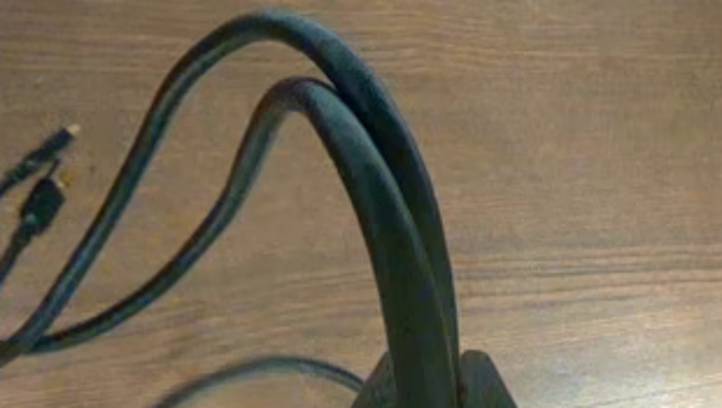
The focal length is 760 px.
Q: how far away is the spot at (350, 220) from the spot at (255, 217)
(in inches) Digits only.
A: 2.3
Q: Work out how far the spot at (692, 371) is from the camera's viewpoint. (in inches) Digits only.
A: 21.2
Q: depth of the spot at (590, 355)
(in inches) Digits only.
A: 20.4
Q: Range to the spot at (553, 355) (inches)? Digits only.
A: 20.2
Q: Depth-wise, the spot at (119, 376) or the spot at (448, 143): which comes first?
A: spot at (119, 376)
Q: From where this photo was taken, how far away is the spot at (350, 220) (inches)? Digits only.
A: 19.3
Q: How far away does the spot at (255, 217) sit from the point where this was shot (inches)? Digits only.
A: 18.7
